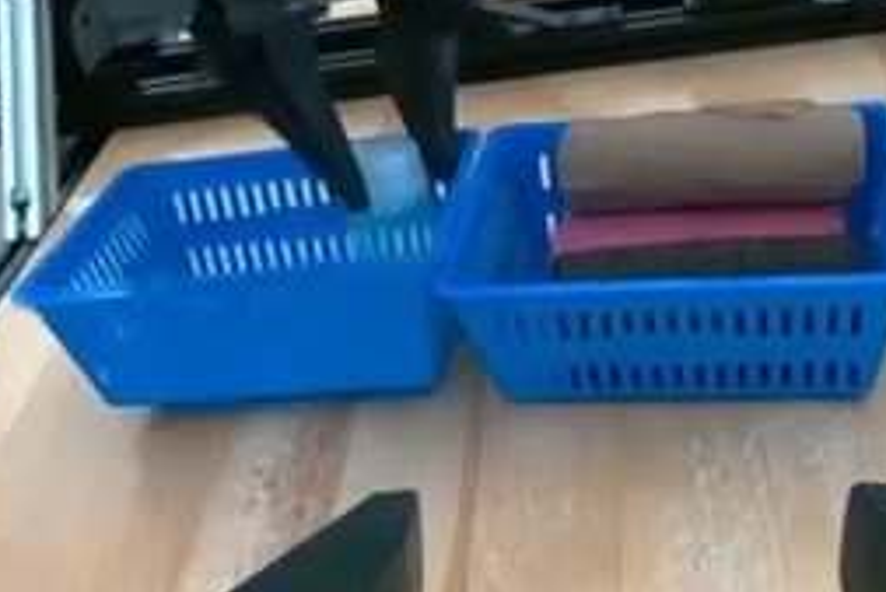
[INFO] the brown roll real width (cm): 3.3
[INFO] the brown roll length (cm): 10.6
